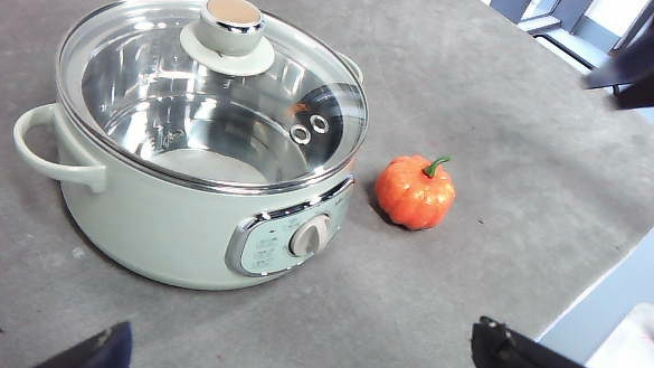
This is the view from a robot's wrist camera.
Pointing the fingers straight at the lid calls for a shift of 7.3 centimeters left and 5.8 centimeters up.
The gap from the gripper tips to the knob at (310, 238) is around 25.5 centimeters.
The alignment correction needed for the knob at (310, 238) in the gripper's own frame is 0.4 centimeters right and 6.7 centimeters down.
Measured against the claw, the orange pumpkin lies right.
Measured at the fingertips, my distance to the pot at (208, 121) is 41.1 centimeters.
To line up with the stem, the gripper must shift right.
